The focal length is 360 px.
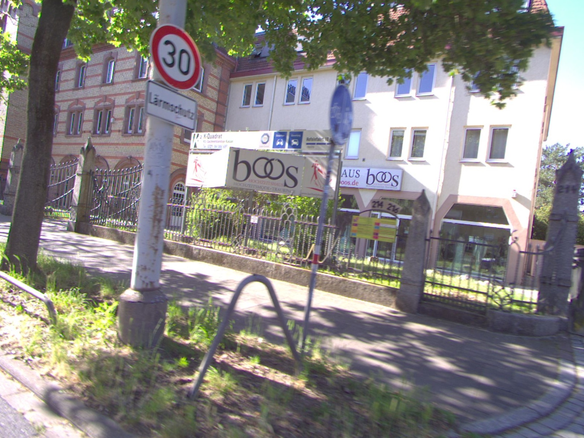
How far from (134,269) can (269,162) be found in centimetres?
406

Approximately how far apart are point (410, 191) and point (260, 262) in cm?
1132

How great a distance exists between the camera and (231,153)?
9.57 meters

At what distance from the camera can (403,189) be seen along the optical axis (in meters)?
17.3

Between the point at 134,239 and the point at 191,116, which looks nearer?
the point at 191,116

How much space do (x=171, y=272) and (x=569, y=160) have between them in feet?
25.4

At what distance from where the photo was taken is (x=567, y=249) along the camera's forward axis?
575 cm

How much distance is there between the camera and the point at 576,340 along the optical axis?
5.19m

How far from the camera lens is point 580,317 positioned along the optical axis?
5.60 metres

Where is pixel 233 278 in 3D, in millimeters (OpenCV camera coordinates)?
(-1208, 1187, 7535)

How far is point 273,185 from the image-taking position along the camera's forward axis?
31.1ft

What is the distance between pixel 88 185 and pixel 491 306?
41.4ft

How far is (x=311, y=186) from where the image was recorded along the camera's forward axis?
9.29 meters

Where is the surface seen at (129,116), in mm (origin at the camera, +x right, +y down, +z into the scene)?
(-9723, -5895, 22451)

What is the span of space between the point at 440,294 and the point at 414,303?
40.2 inches

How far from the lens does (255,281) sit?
7.42m

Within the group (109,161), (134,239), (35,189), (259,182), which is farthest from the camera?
(109,161)

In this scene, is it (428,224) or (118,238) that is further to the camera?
(118,238)

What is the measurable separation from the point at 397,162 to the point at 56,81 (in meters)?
14.8

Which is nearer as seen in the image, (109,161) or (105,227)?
(105,227)

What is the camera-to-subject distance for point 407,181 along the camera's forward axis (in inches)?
679

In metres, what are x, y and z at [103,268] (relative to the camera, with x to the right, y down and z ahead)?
(-3.67, 0.94, 7.24)

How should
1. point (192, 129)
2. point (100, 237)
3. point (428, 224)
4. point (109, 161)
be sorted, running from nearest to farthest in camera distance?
point (192, 129) → point (428, 224) → point (100, 237) → point (109, 161)
